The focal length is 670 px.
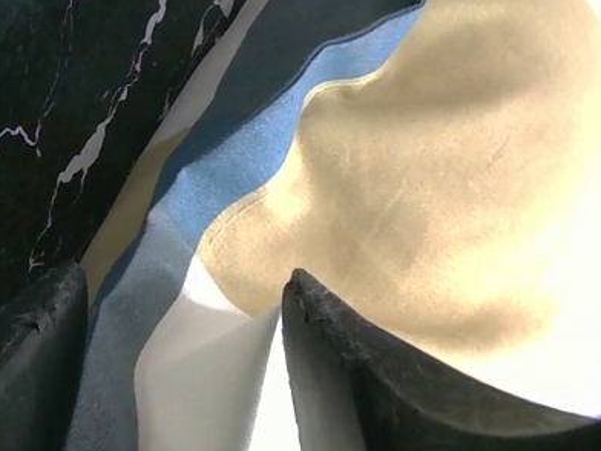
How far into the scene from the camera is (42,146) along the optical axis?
20.0 cm

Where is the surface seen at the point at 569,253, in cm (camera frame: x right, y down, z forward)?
(8.2, 0.9, 22.1)

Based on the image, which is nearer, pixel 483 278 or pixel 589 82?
pixel 483 278

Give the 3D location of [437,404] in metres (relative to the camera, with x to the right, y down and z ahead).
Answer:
(0.015, 0.020, 0.078)

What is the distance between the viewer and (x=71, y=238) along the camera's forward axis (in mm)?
235

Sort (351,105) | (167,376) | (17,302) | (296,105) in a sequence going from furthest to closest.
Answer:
(351,105), (296,105), (167,376), (17,302)

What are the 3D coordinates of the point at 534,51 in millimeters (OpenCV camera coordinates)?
(73, -56, 224)

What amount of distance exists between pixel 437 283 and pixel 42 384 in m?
0.119

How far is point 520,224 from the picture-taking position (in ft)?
0.689

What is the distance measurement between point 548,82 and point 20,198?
17.2 cm

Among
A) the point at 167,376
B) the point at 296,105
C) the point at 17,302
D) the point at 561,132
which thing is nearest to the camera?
the point at 17,302

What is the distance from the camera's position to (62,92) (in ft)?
0.656

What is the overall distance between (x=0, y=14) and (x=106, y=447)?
4.44 inches

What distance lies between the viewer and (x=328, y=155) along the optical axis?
0.187 m

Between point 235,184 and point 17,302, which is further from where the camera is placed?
point 235,184

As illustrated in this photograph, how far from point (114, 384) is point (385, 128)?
0.105m

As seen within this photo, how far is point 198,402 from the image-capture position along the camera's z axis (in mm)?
145

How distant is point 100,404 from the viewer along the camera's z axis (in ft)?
0.466

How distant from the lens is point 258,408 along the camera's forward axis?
0.146 metres

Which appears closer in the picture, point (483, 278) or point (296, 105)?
point (296, 105)

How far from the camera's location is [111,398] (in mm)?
143

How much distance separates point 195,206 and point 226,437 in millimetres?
54

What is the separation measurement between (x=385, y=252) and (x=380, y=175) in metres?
0.022
